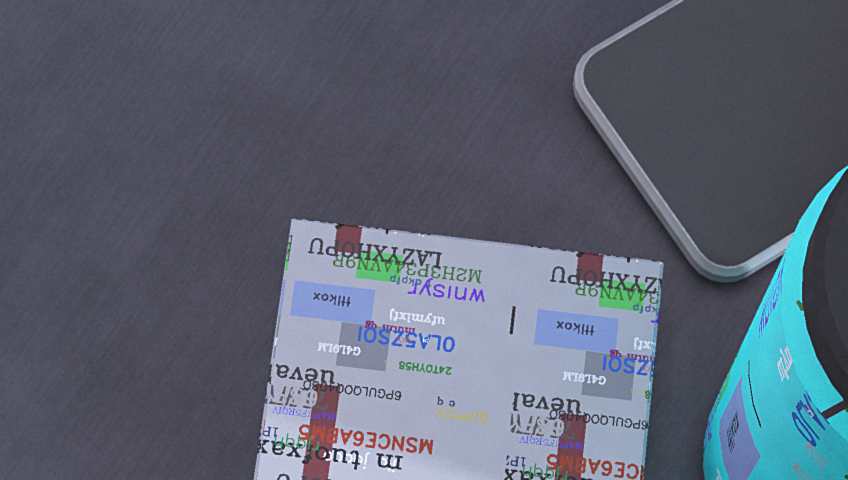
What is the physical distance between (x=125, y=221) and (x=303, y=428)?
0.259 ft

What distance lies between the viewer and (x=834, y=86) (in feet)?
1.995

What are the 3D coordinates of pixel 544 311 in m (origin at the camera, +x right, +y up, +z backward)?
(0.028, -0.016, -0.570)

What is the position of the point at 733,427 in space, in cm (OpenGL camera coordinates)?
(6.6, -4.0, -52.9)

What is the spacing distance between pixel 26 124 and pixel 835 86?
200 millimetres

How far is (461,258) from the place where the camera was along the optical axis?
0.574 m

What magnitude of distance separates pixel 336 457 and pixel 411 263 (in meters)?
0.049

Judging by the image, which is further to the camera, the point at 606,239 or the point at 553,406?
the point at 606,239

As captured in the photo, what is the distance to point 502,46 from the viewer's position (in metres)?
0.620

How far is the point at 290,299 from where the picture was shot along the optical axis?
57.0 centimetres

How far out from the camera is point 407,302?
57.0 centimetres

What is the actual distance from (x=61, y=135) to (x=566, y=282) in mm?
134

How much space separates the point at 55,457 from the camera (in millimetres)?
585

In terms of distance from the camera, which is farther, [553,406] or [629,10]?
[629,10]

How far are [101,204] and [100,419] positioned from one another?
54 mm

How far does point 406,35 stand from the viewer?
62.0cm

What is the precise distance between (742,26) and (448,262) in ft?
0.334

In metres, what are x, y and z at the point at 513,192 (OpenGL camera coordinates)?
(0.022, 0.012, -0.607)

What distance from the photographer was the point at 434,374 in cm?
56.5

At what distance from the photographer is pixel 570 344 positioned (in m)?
0.567
